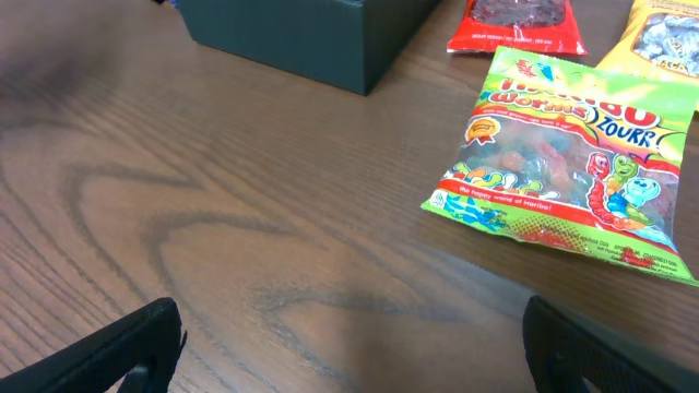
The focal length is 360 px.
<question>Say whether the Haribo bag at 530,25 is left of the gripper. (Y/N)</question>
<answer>N</answer>
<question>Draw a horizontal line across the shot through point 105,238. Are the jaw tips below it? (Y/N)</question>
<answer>Y.</answer>
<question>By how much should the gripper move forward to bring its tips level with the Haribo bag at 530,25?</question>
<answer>Approx. 264mm.</answer>
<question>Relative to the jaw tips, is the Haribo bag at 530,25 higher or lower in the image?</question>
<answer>Higher.</answer>
